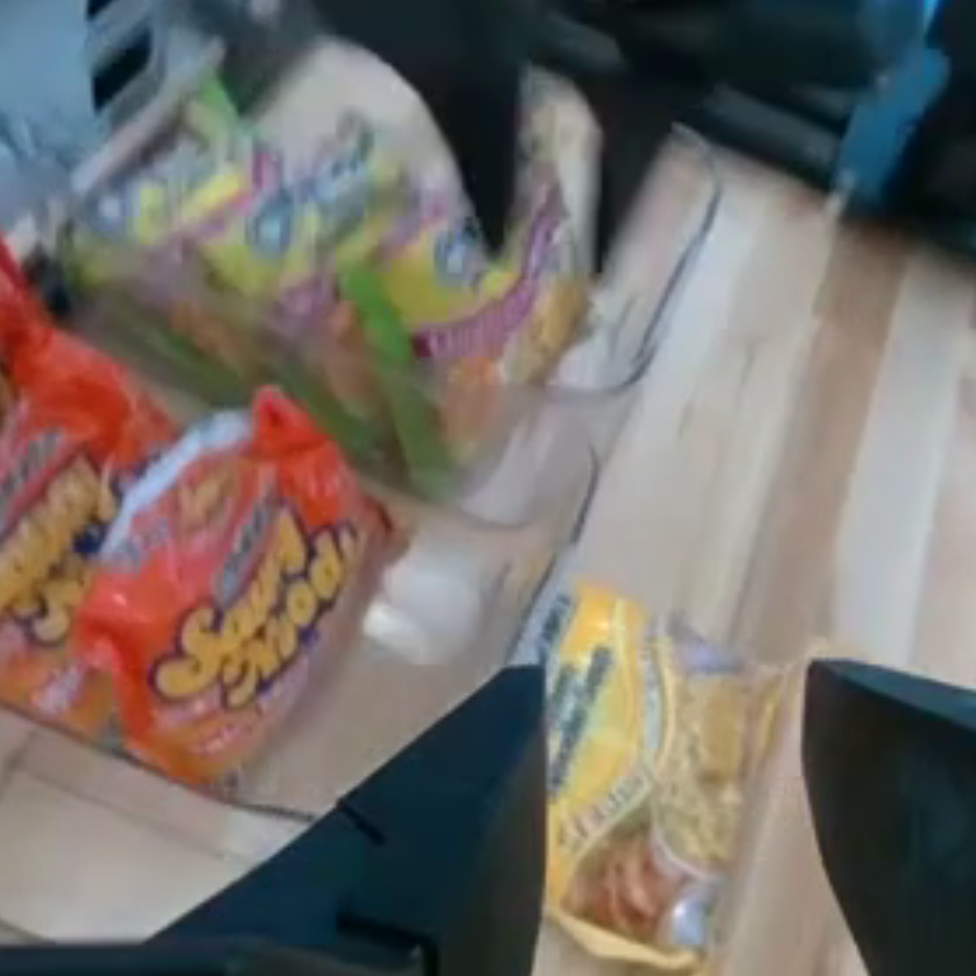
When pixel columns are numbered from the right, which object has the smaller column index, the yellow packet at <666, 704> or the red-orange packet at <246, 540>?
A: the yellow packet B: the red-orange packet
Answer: A
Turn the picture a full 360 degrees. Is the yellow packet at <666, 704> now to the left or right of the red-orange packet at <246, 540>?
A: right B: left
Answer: A
